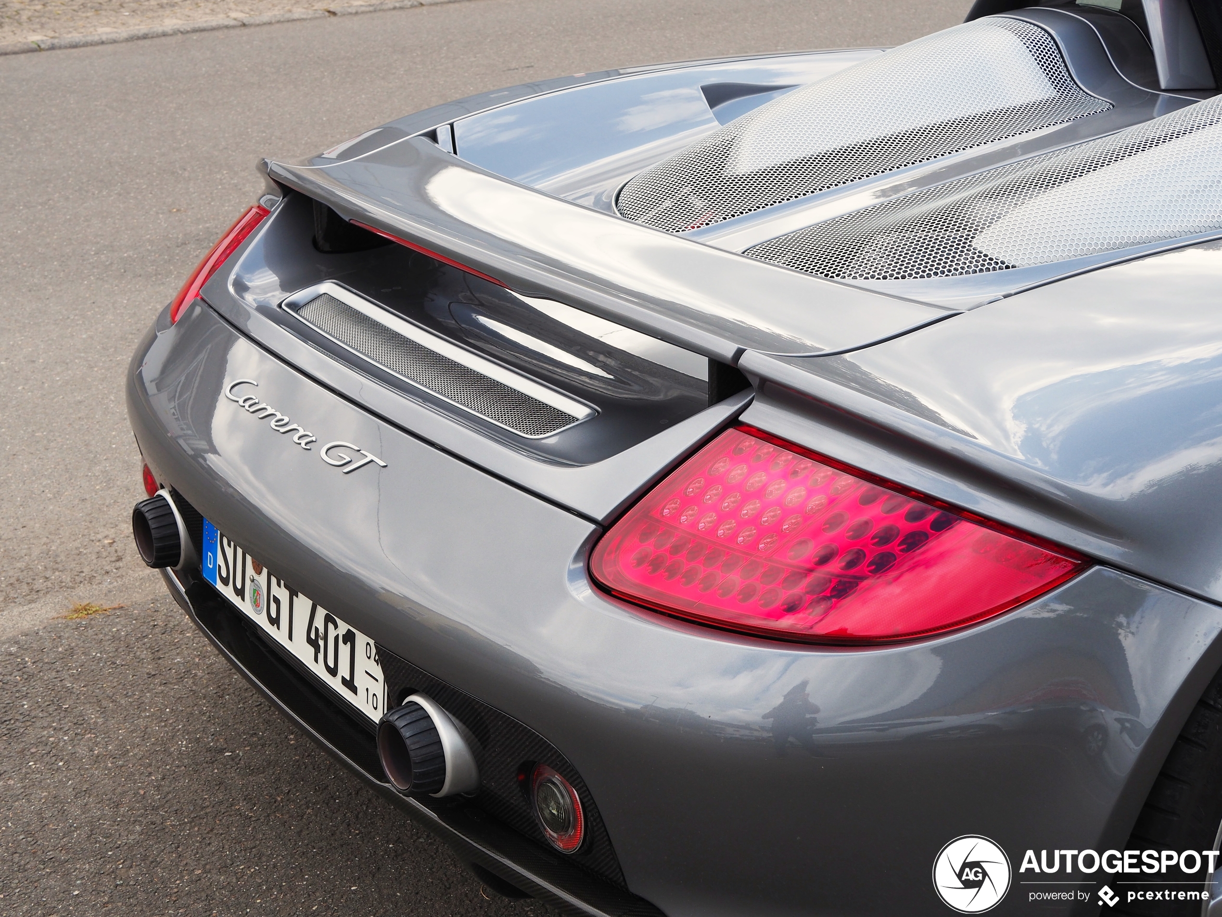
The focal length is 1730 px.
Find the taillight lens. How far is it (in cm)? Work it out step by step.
Location: (814, 551)
Endpoints: (612, 530), (1078, 570)
Apparent span = √((1078 − 612)² + (570 − 530)²) = 468 px
Real span ≈ 53.2 cm
Distance from the camera = focal length × real span / apparent span = 1730 × 53.2 / 468 = 196.7 cm
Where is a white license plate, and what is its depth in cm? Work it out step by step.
Location: (296, 623)
Endpoints: (205, 544), (384, 701)
Apparent span = √((384 − 205)² + (701 − 544)²) = 238 px
Real span ≈ 32.1 cm
Distance from the camera = focal length × real span / apparent span = 1730 × 32.1 / 238 = 233.3 cm
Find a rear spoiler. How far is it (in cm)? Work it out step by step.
Location: (599, 259)
Endpoints: (266, 161), (951, 313)
Apparent span = √((951 − 266)² + (313 − 161)²) = 702 px
Real span ≈ 90.3 cm
Distance from the camera = focal length × real span / apparent span = 1730 × 90.3 / 702 = 222.5 cm
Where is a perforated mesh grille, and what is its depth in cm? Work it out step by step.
Location: (865, 123)
Endpoints: (620, 208), (1063, 61)
Apparent span = √((1063 − 620)² + (208 − 61)²) = 467 px
Real span ≈ 74.6 cm
Distance from the camera = focal length × real span / apparent span = 1730 × 74.6 / 467 = 276.4 cm
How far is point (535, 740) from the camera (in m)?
2.034
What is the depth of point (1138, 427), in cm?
195.8
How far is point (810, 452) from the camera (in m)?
1.998
